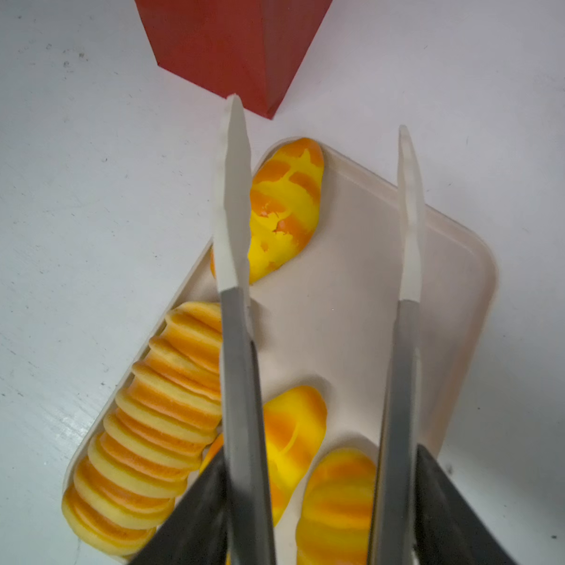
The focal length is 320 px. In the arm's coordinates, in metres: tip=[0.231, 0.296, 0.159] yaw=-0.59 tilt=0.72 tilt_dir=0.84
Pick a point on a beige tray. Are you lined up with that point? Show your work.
Beige tray: pixel (449, 293)
Going straight down, the gripper lands at: (296, 408)
Gap right in the image ≈ 0.132 m
Gap up in the image ≈ 0.085 m
Image right, in the arm's axes = (cos(yaw), sin(yaw)) = (cos(-0.59), sin(-0.59)) = (0.831, -0.556)
Image up, in the arm's axes = (-sin(yaw), cos(yaw)) = (0.556, 0.831)
Move = gap right · image right + gap up · image up = 0.132 · (0.831, -0.556) + 0.085 · (0.556, 0.831) = (0.157, -0.003) m
Target = tip + move = (0.231, 0.296) + (0.157, -0.003) = (0.388, 0.293) m
Length of the move = √(0.157² + (-0.003)²) = 0.157 m
Lined up (within 0.02 m)? 0.157 ≥ 0.02, so no
